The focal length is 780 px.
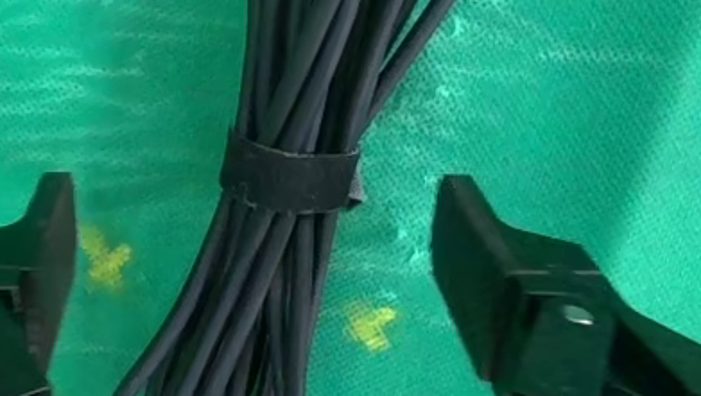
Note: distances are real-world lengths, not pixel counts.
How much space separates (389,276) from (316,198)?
44mm

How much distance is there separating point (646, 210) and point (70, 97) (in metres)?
0.134

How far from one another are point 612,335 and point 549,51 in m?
0.080

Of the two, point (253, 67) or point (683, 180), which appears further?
point (683, 180)

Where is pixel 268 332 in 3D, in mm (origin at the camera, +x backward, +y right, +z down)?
(-168, -18, 29)

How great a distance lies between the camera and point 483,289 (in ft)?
0.469

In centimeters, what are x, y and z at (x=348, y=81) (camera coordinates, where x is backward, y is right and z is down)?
(-15.4, -0.1, -2.3)

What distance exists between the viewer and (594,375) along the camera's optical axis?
11.0 cm

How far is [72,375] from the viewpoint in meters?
0.184

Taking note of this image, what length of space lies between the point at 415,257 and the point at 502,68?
0.155 feet

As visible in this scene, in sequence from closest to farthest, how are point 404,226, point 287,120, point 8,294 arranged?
point 8,294
point 287,120
point 404,226

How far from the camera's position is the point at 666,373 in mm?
116

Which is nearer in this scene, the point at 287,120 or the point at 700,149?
the point at 287,120

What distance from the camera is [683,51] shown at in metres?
0.185

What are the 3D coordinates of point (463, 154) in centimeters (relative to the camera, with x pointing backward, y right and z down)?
(-18.4, 2.5, -1.0)

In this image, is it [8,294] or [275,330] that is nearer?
[8,294]

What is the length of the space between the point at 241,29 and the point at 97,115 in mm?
37

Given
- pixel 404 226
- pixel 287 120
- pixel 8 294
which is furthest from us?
pixel 404 226

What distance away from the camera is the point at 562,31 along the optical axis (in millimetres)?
180

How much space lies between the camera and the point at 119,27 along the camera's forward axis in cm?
16.3

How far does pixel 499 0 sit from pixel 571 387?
0.096 meters

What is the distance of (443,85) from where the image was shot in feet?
0.586

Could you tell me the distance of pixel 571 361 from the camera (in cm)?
11.3
